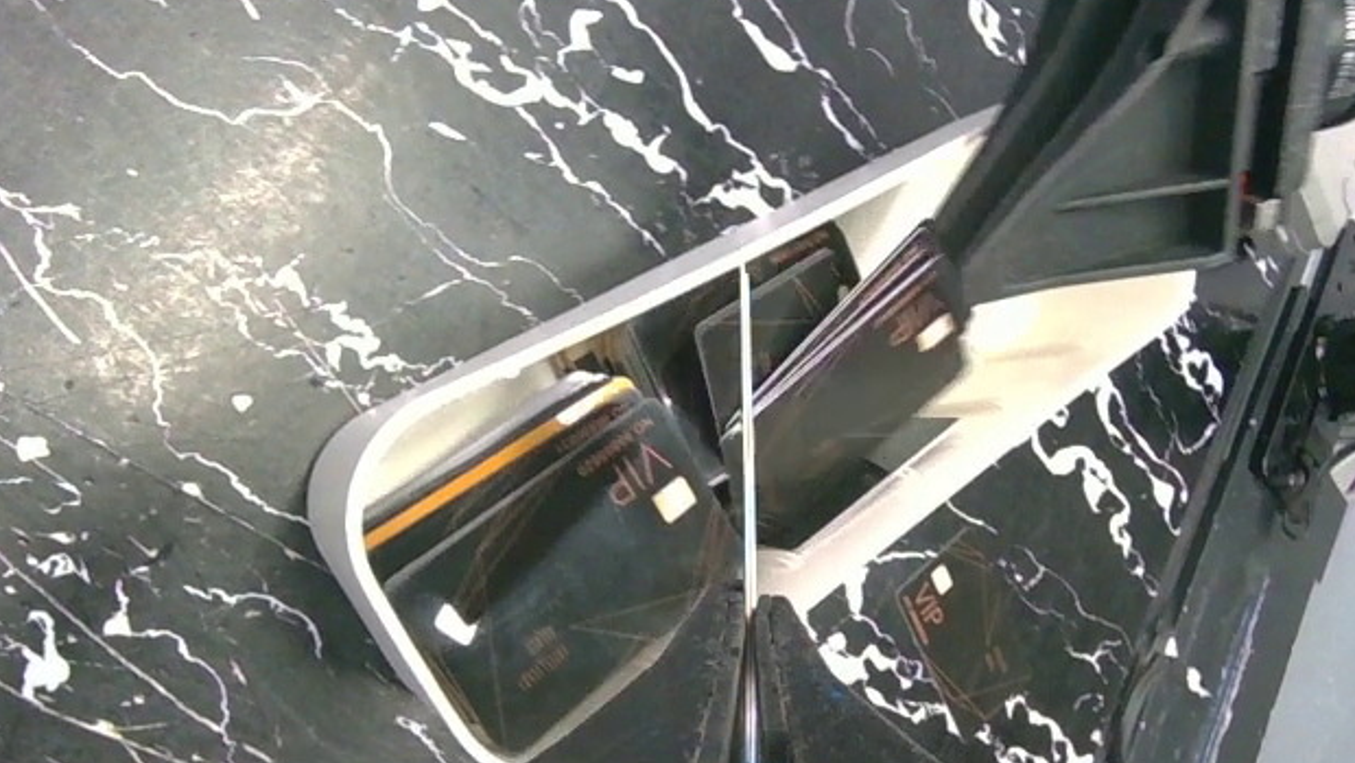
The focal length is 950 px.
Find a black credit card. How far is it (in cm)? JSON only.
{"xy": [543, 606], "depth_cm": 23.7}
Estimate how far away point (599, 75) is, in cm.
31.7
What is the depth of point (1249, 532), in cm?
56.5
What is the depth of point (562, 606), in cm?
24.0
